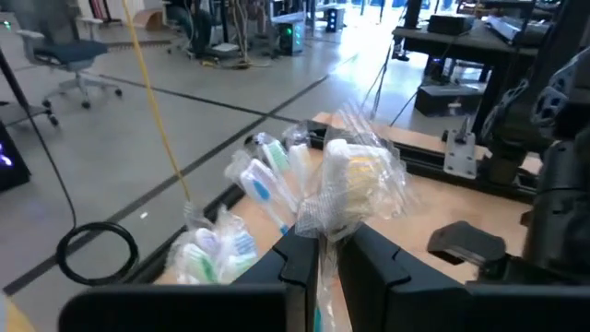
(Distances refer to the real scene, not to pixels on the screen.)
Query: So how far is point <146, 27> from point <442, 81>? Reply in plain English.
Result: Close to 4.91 m.
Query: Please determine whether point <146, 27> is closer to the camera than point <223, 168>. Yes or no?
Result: No
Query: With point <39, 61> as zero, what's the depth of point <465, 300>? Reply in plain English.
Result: That's about -2.62 m.
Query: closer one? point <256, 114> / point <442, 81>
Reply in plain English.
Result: Point <256, 114>.
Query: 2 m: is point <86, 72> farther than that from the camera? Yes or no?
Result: Yes
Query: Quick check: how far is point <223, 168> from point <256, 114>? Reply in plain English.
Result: About 0.91 m apart.
